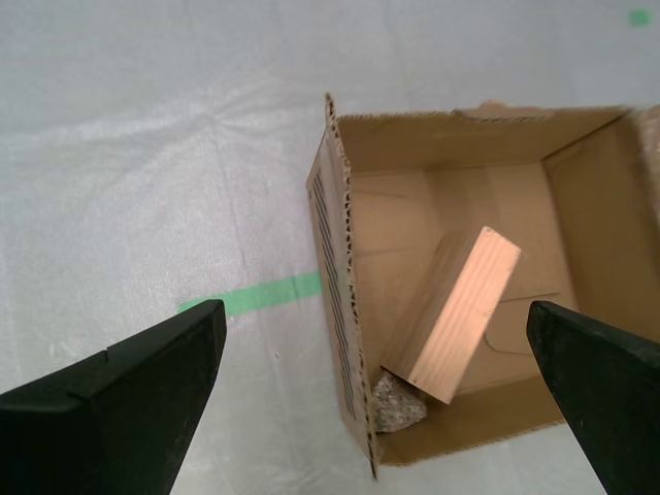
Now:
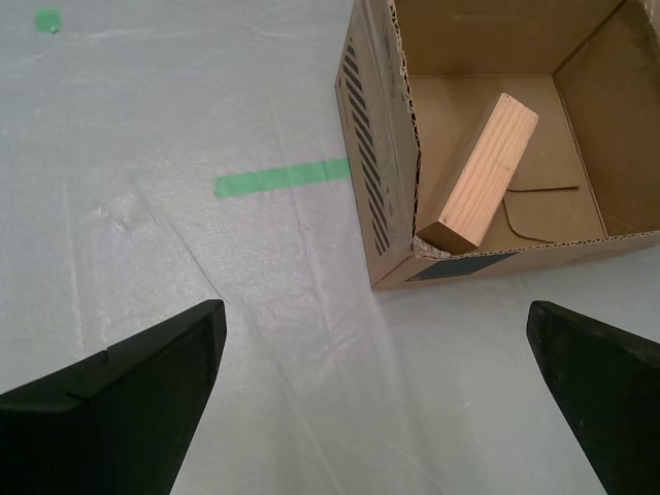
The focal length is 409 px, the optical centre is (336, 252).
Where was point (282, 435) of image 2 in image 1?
out of view
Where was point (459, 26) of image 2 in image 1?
[441, 141]
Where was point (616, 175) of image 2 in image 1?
[599, 291]
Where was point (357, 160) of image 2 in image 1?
[326, 292]
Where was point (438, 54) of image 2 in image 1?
[419, 157]
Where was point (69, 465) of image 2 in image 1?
on the gripper
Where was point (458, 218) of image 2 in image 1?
[429, 377]
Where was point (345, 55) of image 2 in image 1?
[315, 177]
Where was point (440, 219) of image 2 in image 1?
[410, 379]
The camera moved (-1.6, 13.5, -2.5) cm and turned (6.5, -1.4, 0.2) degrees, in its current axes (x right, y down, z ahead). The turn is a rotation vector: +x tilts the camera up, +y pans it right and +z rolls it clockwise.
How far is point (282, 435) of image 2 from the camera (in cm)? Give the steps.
In image 1: out of view, so can't triangulate
Depth by eye ≈ 28.2 cm
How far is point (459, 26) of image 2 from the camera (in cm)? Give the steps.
In image 1: (441, 141)
Lens distortion: small
With the camera's turn undone = (441, 141) rotated by (-6.5, 1.4, -0.2) degrees = (449, 189)
Parallax in y = 189 - 26 = 163 px
Pixels from centre = 189 - 252 = -63 px
Depth = (focal length * move down - pixels from centre * move ahead) / parallax = (409 * 13.5 - (-63) * (-2.5)) / 163 = (5521.5 - 157.5) / 163 = 5364 / 163 = 32.9 cm
